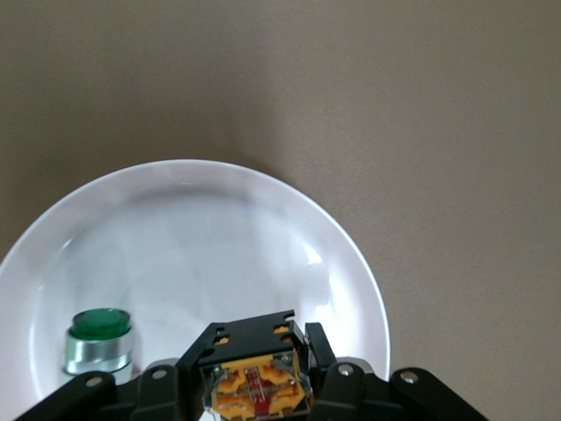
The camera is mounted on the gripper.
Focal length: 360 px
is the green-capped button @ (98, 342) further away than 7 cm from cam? yes
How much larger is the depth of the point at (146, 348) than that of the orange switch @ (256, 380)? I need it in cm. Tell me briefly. Approximately 5.4 cm.
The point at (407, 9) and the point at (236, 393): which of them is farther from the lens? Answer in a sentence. The point at (407, 9) is the farther one.
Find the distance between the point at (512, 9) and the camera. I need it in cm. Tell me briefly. About 17.9 cm.
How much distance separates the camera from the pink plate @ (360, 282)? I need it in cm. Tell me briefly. Roughly 16.8 cm from the viewpoint.
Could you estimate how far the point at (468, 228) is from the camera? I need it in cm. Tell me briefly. Estimated at 18.4 cm.
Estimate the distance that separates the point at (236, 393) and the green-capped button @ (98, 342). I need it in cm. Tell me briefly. 6.8 cm or so.
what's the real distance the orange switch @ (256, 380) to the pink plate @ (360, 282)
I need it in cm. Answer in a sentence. It comes to 7.3 cm.
